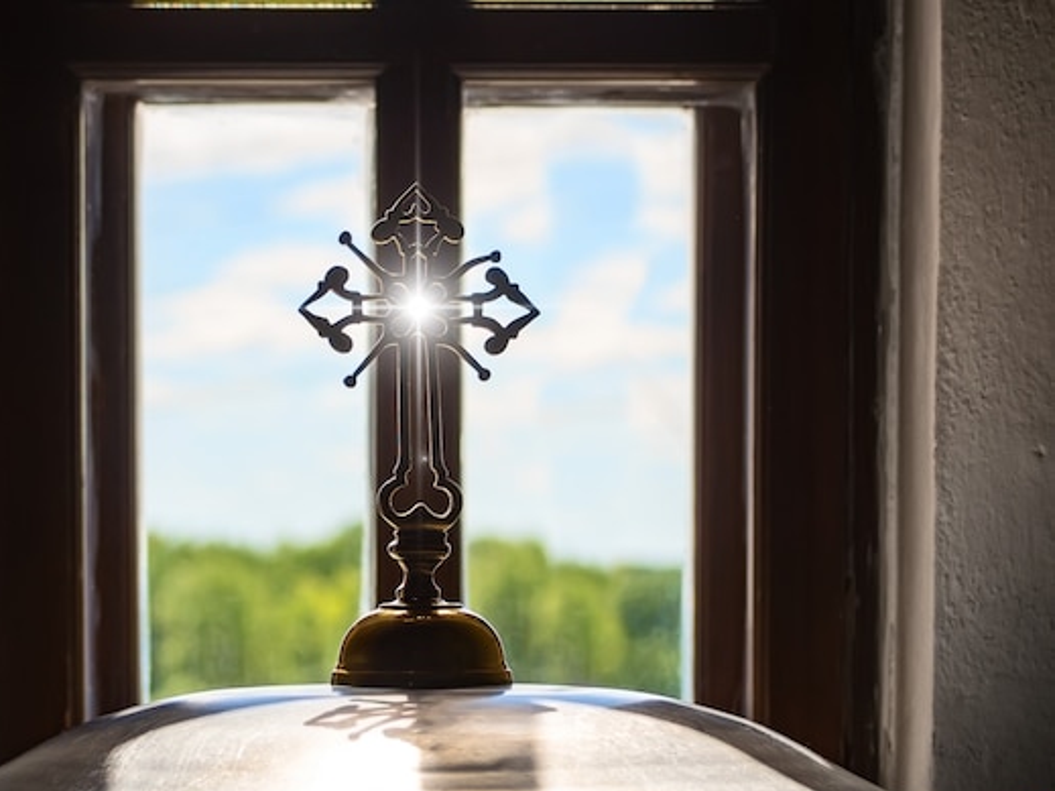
How wide is the window glass near (249, 391) from the gripper's point of view in m? A rough figure will do. Number only.
0.3

How long is the window glass near (249, 391) physically in m? A rough figure will do. Number only.
0.8

